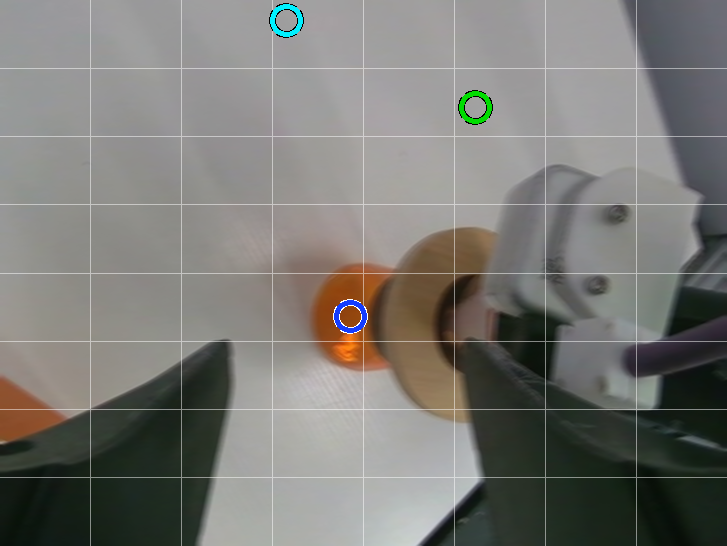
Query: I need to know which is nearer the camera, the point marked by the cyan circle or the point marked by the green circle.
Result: point marked by the cyan circle
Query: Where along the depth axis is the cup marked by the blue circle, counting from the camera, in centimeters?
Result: 38.9
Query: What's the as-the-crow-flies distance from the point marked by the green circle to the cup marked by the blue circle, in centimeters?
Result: 26.4
